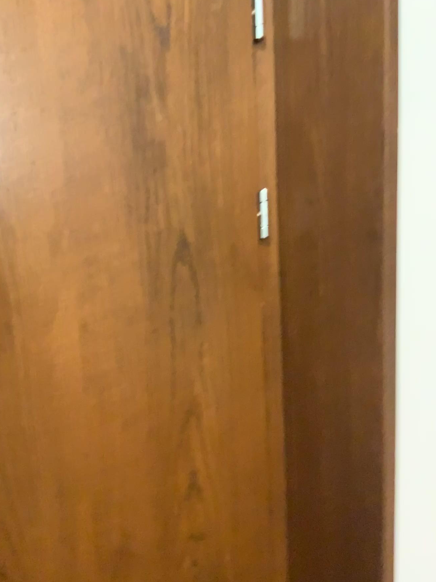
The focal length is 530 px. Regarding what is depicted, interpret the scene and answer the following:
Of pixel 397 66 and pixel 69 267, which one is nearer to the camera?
pixel 397 66

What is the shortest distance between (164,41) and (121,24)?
0.07 m

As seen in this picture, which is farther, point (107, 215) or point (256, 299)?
point (256, 299)

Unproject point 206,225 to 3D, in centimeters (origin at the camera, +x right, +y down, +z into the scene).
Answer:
(-2, -12, 93)

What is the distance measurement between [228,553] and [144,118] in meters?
0.83

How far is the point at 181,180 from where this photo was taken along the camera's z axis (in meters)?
0.91

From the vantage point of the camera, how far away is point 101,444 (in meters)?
0.91

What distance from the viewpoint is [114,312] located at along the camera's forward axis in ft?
2.93

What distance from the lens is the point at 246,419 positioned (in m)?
1.02

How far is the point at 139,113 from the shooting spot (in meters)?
0.86

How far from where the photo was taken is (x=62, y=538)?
2.99ft

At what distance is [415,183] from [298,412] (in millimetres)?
462

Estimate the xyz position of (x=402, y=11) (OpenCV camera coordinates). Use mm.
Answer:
(253, -382, 718)

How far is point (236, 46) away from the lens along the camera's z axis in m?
0.91

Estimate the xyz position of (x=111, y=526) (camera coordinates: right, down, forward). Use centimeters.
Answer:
(-19, 41, 94)

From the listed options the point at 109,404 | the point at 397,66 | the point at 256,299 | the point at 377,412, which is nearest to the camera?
the point at 397,66

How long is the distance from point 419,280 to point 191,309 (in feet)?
1.26

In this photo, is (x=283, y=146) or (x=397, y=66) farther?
(x=283, y=146)

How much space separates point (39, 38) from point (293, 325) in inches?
24.2

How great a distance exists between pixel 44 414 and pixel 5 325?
0.53ft

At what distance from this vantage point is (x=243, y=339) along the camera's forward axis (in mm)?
994

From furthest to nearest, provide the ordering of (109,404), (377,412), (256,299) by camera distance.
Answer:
(256,299) > (109,404) > (377,412)

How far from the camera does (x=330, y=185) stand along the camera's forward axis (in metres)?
0.85
